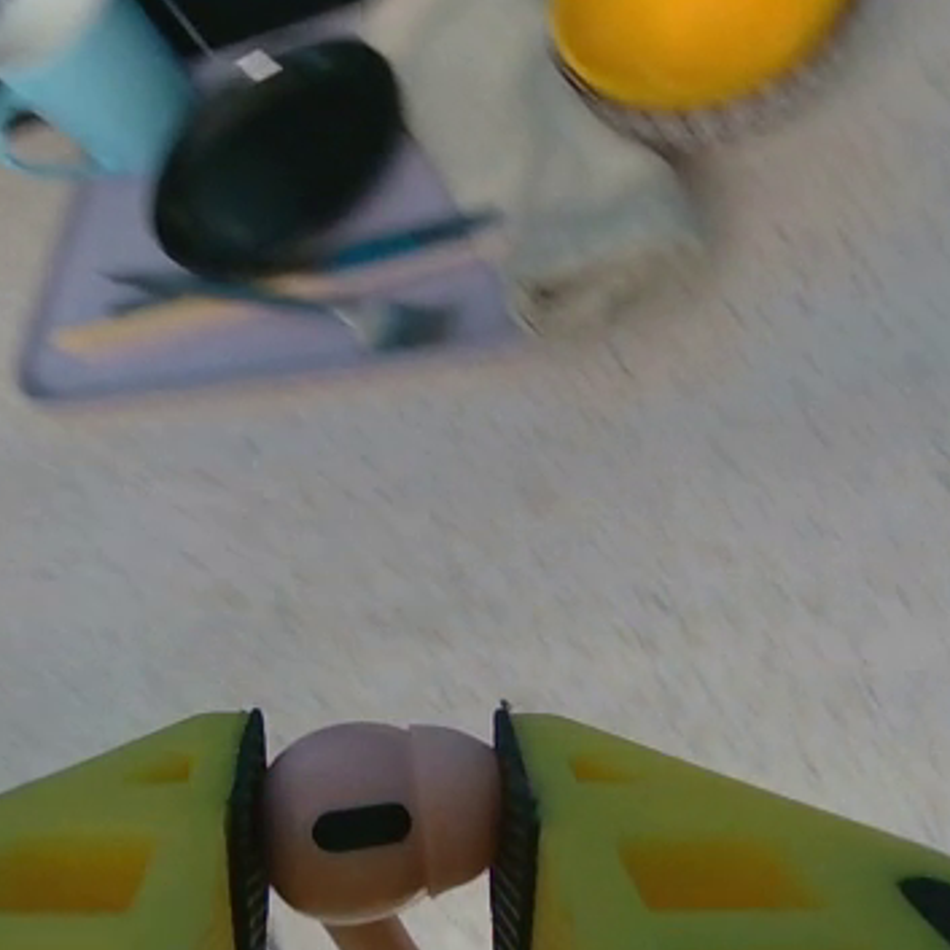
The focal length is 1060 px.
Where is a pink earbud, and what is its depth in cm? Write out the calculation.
Pixel: (380, 814)
Edges: (270, 867), (485, 867)
Apparent span = 485 - 270 = 215 px
Actual span ≈ 1.7 cm
Depth = focal length × actual span / apparent span = 1060 × 1.7 / 215 = 8.4 cm
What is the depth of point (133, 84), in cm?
56.0
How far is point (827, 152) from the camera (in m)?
0.417
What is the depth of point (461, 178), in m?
0.480
